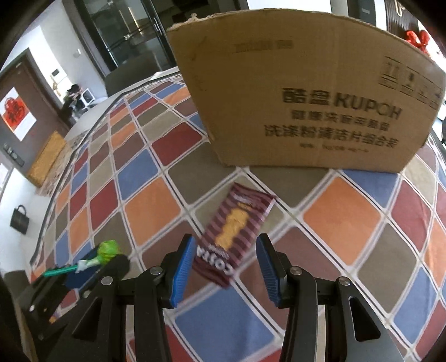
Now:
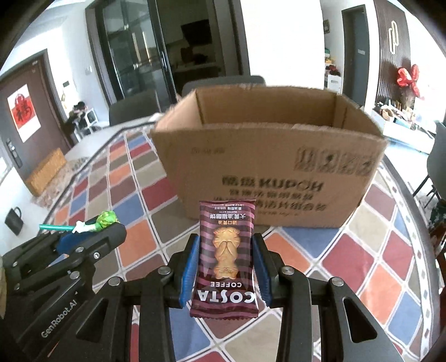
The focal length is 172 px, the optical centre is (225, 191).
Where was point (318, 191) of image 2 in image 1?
[395, 119]
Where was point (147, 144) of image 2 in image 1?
[151, 99]
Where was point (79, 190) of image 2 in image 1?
[79, 165]
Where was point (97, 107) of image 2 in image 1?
[92, 86]
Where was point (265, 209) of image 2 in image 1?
[333, 141]
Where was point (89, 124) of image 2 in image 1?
[87, 104]
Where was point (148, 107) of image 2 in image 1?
[147, 68]
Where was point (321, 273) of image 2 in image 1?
[392, 225]
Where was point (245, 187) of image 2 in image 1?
[314, 107]
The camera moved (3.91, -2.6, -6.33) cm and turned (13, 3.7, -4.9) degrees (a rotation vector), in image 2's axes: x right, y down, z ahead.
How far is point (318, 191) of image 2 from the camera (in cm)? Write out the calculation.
In image 1: (395, 119)
Lens distortion: too large to triangulate
Depth ≈ 15.7 cm
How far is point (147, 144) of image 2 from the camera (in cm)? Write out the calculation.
In image 1: (151, 99)
Lens distortion: too large to triangulate
Depth ≈ 46.7 cm
